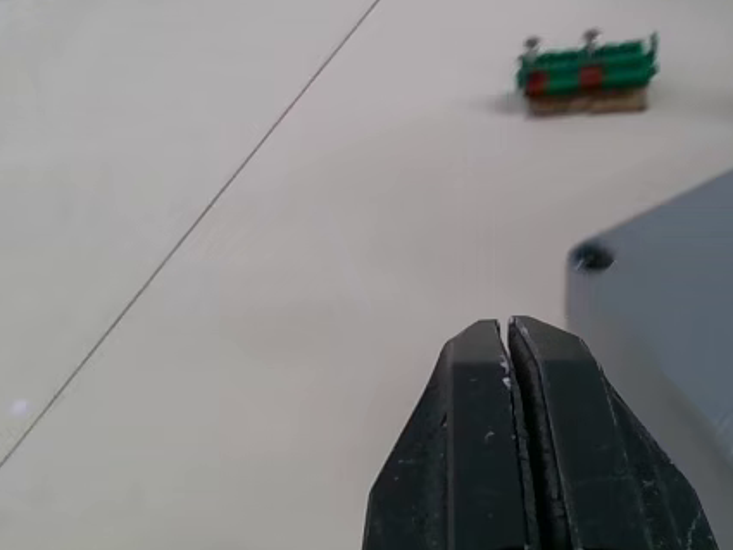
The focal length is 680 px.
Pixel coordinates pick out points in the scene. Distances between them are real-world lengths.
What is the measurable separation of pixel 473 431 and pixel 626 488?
1.5cm

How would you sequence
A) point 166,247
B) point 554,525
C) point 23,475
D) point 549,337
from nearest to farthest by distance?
point 554,525 → point 549,337 → point 23,475 → point 166,247

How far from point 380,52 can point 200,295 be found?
13.2 centimetres

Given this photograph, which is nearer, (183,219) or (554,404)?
(554,404)

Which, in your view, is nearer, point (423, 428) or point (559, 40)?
point (423, 428)

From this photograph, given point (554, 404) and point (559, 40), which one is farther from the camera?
point (559, 40)

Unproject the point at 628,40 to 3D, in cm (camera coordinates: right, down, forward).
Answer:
(10.2, -9.2, 25.7)

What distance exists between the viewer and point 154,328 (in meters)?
0.226

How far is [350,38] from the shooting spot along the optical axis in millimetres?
303

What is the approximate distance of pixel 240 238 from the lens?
0.792 ft

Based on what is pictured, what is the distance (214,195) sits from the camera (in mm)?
260

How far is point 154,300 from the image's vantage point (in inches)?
9.22

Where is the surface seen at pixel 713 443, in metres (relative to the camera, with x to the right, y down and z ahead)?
(0.055, 0.027, 0.103)

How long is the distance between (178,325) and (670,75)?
193mm

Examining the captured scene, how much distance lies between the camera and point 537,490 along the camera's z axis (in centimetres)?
6.3

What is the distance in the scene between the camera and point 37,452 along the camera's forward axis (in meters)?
0.208

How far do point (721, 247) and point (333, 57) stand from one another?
0.210 metres

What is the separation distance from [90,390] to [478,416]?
0.582ft

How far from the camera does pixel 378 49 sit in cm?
29.3

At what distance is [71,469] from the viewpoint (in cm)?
20.0

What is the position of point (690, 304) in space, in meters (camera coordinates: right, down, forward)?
(0.059, 0.005, 0.119)

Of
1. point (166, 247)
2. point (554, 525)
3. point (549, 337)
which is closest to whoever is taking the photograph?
point (554, 525)

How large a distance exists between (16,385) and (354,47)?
184 millimetres
